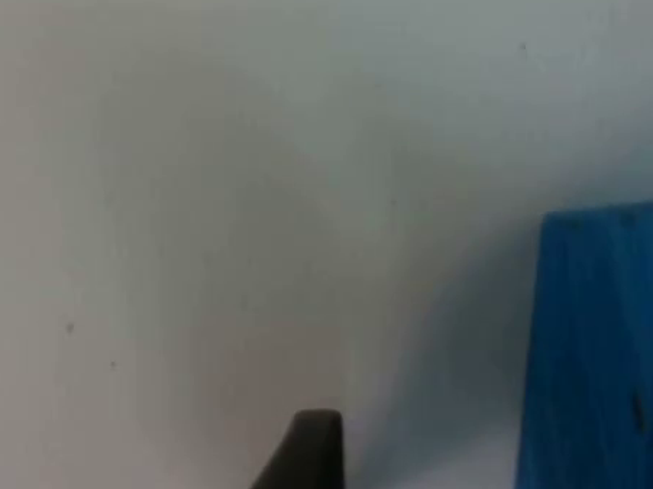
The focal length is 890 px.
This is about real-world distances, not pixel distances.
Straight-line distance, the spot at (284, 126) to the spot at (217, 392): 38 mm.
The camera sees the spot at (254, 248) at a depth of 123 mm.
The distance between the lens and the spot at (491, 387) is 123 mm.
